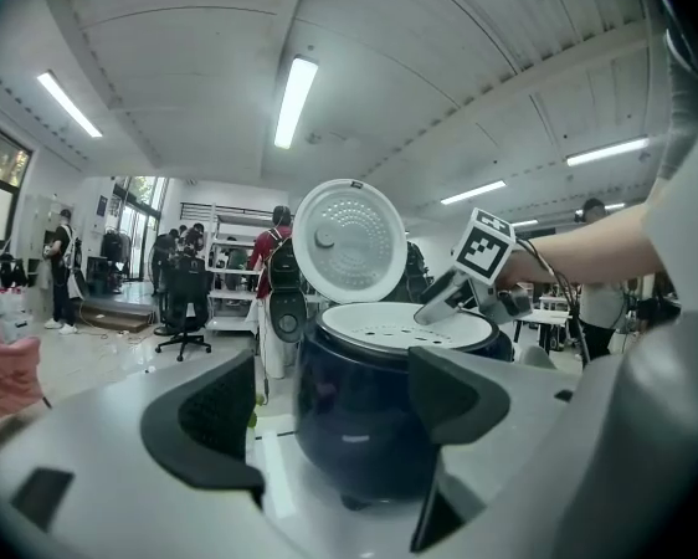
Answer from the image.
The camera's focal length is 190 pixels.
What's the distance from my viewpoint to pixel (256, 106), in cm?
140.3
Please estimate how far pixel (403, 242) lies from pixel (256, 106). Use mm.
2346
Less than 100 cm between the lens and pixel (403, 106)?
Nope
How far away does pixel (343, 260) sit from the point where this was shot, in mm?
375
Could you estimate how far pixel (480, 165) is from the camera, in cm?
246.5
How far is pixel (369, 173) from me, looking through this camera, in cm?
311.5
